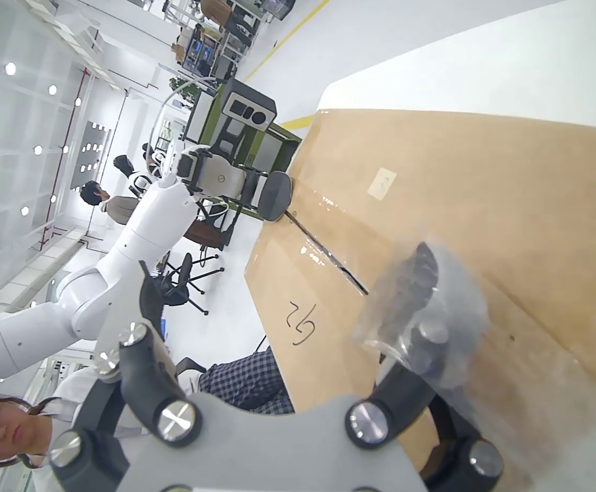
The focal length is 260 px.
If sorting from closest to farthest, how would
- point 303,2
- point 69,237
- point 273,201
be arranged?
point 273,201 < point 303,2 < point 69,237

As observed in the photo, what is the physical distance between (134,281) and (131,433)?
0.948 m

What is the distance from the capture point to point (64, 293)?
39.5 centimetres

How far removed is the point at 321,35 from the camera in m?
2.434

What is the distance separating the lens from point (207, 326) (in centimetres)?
271.1

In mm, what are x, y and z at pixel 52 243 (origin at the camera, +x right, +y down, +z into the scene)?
(-5318, -47, 4975)

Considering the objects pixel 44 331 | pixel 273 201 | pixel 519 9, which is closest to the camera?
pixel 273 201

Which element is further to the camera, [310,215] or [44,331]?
[44,331]

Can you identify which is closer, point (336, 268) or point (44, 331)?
point (336, 268)

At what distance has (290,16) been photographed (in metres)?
3.392

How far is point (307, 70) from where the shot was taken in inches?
96.38

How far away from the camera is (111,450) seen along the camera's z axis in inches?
2.37

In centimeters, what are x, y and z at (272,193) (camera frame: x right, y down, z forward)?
(-3.2, -6.2, 30.0)

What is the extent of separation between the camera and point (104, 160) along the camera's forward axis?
5.258 meters

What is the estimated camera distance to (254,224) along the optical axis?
2.409 meters

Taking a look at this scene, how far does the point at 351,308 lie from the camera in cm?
18.1

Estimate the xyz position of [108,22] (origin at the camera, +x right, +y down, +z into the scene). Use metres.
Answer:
(-3.404, -4.039, 4.011)

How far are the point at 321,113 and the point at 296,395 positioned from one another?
288mm

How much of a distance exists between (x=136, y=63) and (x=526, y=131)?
7061 millimetres

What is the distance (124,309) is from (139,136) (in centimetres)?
675.3

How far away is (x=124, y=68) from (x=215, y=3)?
2.687 metres

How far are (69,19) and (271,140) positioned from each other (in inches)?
211.70
